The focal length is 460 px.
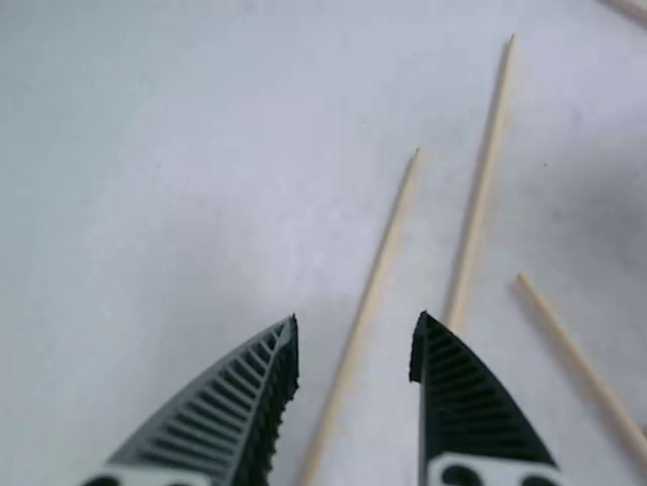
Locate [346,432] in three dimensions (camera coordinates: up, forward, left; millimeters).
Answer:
(-72, 175, -8)

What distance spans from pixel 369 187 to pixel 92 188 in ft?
0.557

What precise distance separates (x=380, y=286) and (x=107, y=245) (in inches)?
6.05

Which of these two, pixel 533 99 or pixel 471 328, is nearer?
pixel 471 328

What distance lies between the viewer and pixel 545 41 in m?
0.236

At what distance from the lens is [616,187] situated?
0.191 metres

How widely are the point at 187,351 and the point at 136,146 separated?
143 mm

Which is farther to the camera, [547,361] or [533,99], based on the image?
[533,99]

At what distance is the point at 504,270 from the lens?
18.7 centimetres

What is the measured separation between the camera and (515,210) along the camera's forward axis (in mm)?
198

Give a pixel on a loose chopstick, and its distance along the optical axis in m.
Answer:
(376, 274), 0.202 m

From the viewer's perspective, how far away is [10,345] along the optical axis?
0.237 meters

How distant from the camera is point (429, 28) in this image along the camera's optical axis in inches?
10.33

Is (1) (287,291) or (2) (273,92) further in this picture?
(2) (273,92)

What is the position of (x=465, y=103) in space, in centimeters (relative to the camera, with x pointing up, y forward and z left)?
(7.1, 23.2, -7.1)

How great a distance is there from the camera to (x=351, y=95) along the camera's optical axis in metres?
0.255

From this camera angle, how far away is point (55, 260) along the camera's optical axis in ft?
0.840

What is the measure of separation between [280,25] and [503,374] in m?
0.250
